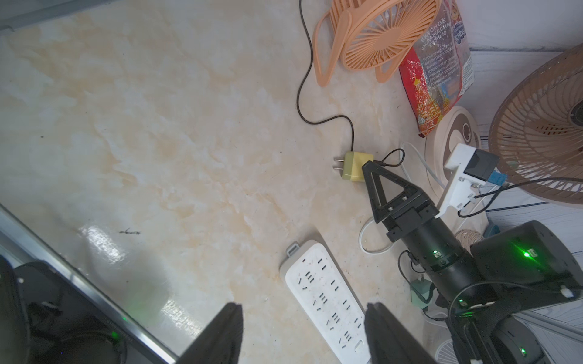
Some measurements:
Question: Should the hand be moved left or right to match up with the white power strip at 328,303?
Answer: right

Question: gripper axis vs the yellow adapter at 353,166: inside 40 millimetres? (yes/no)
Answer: no

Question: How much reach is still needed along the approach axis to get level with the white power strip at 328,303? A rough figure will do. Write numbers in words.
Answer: one hundred thirty-nine millimetres

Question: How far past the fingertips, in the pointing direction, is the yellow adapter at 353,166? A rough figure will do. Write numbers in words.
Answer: two hundred thirty-eight millimetres

